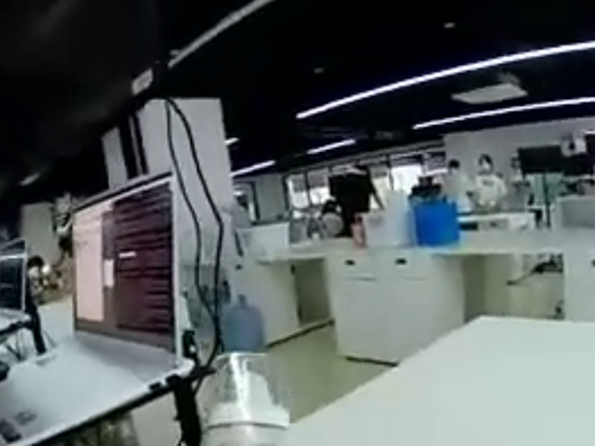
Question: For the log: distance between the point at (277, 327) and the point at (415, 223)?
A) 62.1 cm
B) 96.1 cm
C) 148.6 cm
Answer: C

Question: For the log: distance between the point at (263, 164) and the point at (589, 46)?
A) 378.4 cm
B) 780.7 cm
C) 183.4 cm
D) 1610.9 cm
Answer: A

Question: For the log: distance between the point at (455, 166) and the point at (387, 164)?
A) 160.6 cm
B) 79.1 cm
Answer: B

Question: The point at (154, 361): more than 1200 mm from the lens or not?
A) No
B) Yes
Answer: A

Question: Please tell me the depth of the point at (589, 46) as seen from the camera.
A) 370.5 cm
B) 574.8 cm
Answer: A

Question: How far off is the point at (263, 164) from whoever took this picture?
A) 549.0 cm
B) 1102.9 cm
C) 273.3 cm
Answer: A

